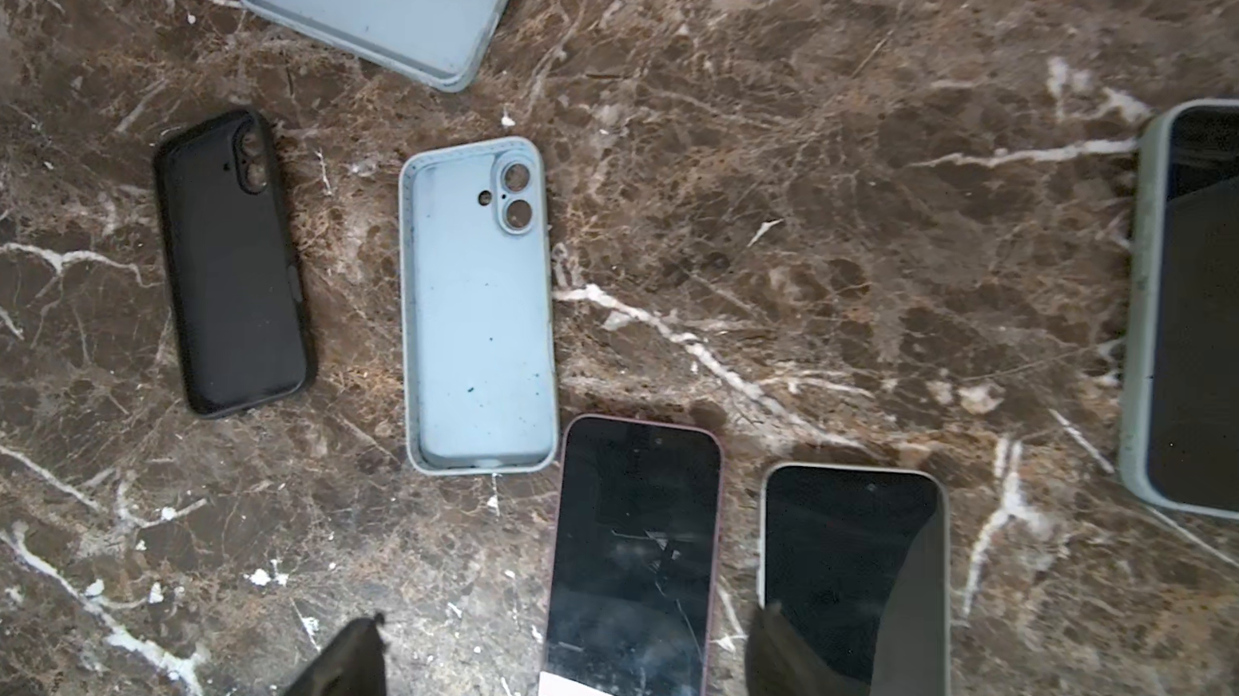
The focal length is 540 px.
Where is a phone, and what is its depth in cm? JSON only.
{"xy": [637, 536], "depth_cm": 23.4}
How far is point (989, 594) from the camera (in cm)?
21.7
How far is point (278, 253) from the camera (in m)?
0.286
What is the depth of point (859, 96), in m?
0.244
